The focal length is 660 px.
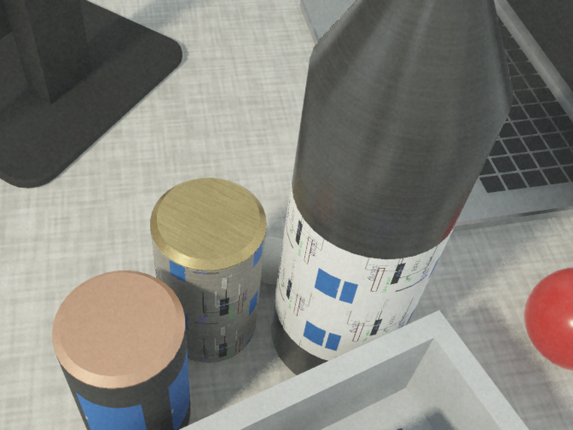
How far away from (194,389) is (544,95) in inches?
16.60

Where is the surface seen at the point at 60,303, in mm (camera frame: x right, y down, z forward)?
(-161, 63, 466)

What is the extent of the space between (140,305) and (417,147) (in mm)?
161

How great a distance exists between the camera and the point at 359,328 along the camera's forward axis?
0.379 metres

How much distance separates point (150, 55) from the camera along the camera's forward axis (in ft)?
2.044

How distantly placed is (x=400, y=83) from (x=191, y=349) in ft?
0.813

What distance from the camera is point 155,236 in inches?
14.31

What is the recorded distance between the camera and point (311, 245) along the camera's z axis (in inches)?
13.39

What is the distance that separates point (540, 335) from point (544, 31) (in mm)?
344

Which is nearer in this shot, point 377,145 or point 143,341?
point 377,145

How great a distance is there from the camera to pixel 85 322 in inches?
12.78

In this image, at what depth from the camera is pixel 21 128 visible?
21.73 inches

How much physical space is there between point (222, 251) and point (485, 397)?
0.165 metres

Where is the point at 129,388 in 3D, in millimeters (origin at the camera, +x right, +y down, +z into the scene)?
(-75, 83, 313)

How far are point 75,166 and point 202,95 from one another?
0.137 m

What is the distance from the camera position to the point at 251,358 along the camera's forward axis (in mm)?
454

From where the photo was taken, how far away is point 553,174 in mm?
568

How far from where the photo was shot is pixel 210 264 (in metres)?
0.355

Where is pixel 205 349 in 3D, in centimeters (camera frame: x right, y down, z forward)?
(-5.2, 8.7, 42.8)
